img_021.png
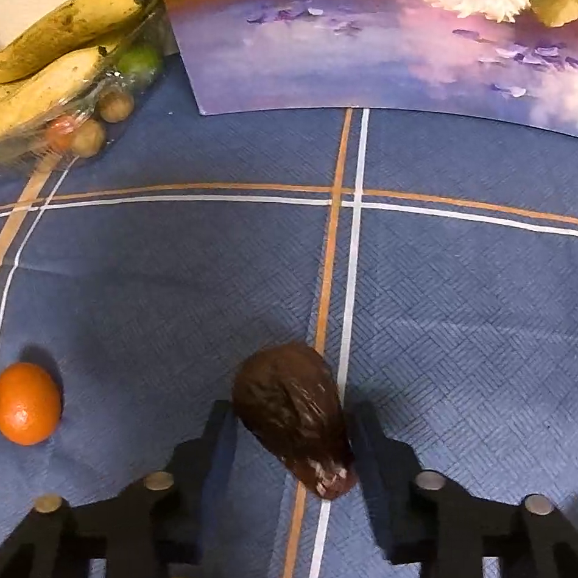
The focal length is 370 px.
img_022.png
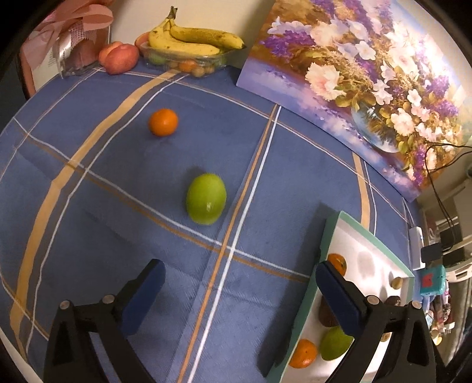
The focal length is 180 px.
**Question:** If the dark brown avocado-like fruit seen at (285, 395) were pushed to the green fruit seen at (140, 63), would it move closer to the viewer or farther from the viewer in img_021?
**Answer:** farther

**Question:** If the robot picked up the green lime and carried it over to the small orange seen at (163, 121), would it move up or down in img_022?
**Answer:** up

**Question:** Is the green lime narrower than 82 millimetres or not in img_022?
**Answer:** yes

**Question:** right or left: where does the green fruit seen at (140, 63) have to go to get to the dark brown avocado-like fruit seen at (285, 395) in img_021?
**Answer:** right

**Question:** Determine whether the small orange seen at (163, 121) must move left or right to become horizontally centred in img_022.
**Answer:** right

